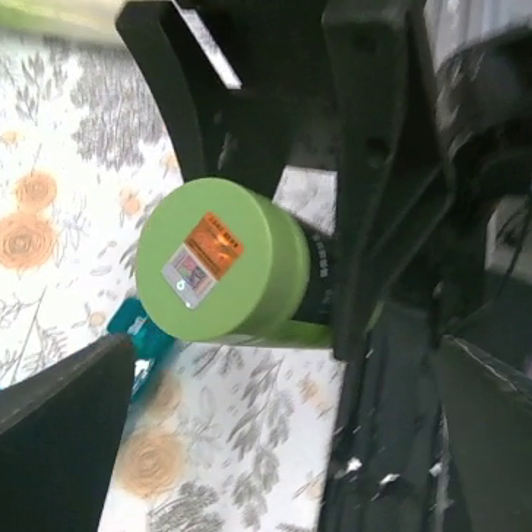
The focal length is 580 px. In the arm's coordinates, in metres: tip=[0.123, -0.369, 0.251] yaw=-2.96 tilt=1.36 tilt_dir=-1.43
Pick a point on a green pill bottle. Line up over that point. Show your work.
Green pill bottle: at (233, 272)
Spot straight below the gripper: (217, 481)
Error right in the picture ≈ -0.015 m (measured parallel to the ground, though from here the point appears right of the landing spot)
Error up in the picture ≈ 0.024 m
Picture right, in the arm's axes = (cos(yaw), sin(yaw)) = (cos(-2.96), sin(-2.96)) = (-0.984, -0.181)
Picture up, in the arm's axes = (-sin(yaw), cos(yaw)) = (0.181, -0.984)
Move = error right · picture right + error up · picture up = -0.015 · (-0.984, -0.181) + 0.024 · (0.181, -0.984) = (0.019, -0.021) m
Goal = tip + move = (0.123, -0.369) + (0.019, -0.021) = (0.142, -0.390) m
Distance to move = √(0.019² + (-0.021)²) = 0.028 m
Lined up before the move (within 0.02 m)? 0.028 ≥ 0.02, so no
